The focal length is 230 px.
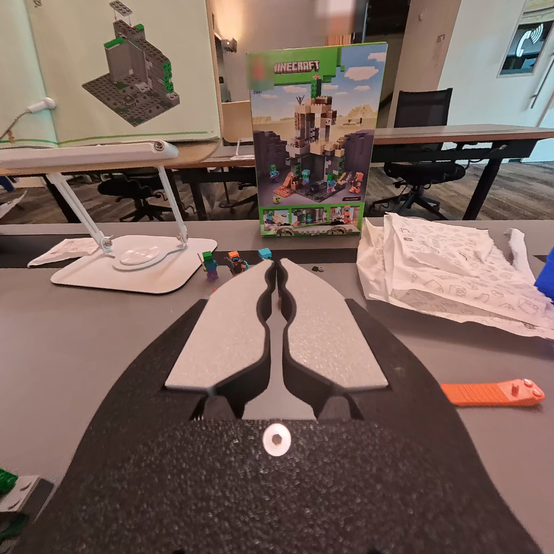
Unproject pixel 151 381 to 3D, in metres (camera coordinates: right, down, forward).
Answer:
(-0.035, 0.029, 0.065)

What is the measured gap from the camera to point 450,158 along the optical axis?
4.851 ft

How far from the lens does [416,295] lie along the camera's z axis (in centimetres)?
25.0

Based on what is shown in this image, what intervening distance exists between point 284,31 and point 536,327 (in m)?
7.08

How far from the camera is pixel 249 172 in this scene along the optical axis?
1.70 meters

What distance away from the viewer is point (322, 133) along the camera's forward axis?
1.186 feet

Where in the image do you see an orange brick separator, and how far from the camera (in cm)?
[491,392], 18.5 cm

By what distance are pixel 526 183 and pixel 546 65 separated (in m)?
1.86

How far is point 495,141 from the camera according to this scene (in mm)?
1386

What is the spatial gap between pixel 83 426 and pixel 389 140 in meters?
1.73

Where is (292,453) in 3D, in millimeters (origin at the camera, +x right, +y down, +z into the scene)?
(3, 36, 48)

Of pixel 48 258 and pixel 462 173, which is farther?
pixel 462 173

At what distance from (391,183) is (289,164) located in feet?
11.34

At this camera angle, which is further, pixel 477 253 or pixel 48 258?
pixel 48 258

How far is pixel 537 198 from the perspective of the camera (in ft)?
8.44

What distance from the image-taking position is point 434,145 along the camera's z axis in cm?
174.4

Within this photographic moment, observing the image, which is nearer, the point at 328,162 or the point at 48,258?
the point at 328,162

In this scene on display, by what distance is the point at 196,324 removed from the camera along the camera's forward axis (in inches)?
3.30
